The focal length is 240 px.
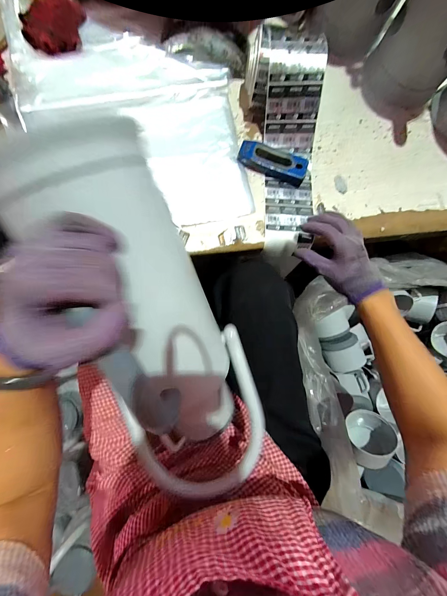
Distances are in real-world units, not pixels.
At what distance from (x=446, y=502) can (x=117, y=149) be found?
463mm

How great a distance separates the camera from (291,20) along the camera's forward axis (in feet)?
1.812

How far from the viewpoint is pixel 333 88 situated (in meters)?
0.536

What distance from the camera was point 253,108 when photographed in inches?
19.03

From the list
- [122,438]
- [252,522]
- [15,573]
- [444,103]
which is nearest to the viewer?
[15,573]

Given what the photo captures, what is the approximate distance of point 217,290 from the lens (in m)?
0.521

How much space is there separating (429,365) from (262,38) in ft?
1.938

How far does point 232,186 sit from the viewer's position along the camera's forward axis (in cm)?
47.6

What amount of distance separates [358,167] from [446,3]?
25.6 cm

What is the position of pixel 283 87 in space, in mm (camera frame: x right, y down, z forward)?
(110, -388, 447)

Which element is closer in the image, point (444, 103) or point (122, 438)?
point (122, 438)

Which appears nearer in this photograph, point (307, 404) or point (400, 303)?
point (307, 404)

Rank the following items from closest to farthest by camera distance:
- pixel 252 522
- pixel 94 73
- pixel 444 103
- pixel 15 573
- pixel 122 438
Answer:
pixel 15 573, pixel 252 522, pixel 122 438, pixel 94 73, pixel 444 103

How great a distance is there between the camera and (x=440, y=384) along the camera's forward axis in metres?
0.323

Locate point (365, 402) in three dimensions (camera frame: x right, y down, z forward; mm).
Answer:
(358, 262, 611)

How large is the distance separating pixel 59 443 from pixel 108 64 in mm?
638

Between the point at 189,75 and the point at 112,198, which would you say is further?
the point at 189,75

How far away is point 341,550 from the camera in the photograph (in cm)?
23.1

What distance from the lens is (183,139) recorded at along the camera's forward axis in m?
0.476

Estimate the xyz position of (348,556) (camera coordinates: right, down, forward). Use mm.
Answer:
(116, 239, 225)

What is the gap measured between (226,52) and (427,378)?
0.666m

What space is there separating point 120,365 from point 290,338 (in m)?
0.354

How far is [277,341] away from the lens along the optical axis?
1.544ft
